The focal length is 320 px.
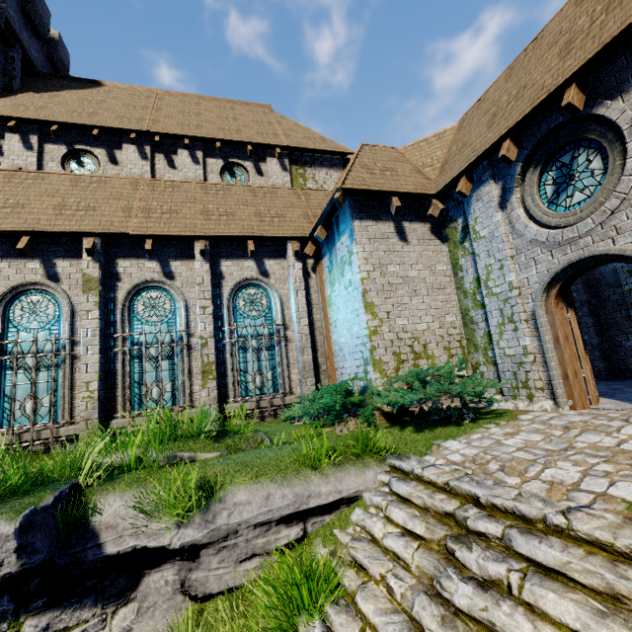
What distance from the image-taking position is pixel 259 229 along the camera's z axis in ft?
35.4

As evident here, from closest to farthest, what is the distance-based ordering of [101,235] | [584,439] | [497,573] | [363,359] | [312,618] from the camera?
[497,573], [312,618], [584,439], [363,359], [101,235]

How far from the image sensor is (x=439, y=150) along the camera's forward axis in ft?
34.6

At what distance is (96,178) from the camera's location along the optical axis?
11.2 meters

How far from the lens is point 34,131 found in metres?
12.2

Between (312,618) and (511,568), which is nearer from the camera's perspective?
(511,568)

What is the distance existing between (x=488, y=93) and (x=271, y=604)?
1294 centimetres

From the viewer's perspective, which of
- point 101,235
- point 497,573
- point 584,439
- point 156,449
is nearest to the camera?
point 497,573

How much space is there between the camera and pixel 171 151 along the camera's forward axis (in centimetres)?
1385

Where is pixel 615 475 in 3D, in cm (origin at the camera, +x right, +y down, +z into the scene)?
(346, 184, 365)

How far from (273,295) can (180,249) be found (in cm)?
331

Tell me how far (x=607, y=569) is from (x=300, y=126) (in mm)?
19837

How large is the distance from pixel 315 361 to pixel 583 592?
8.38 meters

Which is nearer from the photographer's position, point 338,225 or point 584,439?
point 584,439

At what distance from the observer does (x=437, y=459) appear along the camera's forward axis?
5406mm

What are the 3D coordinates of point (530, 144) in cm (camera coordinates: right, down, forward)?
(456, -364, 671)

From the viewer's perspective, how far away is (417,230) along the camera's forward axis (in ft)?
30.5

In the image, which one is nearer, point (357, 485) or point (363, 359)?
point (357, 485)

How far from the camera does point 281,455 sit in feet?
19.0

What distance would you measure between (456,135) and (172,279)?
10.2 metres

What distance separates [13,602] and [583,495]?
7051 mm

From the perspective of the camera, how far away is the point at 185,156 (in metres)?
13.8

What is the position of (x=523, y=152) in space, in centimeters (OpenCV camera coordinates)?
(452, -355, 687)
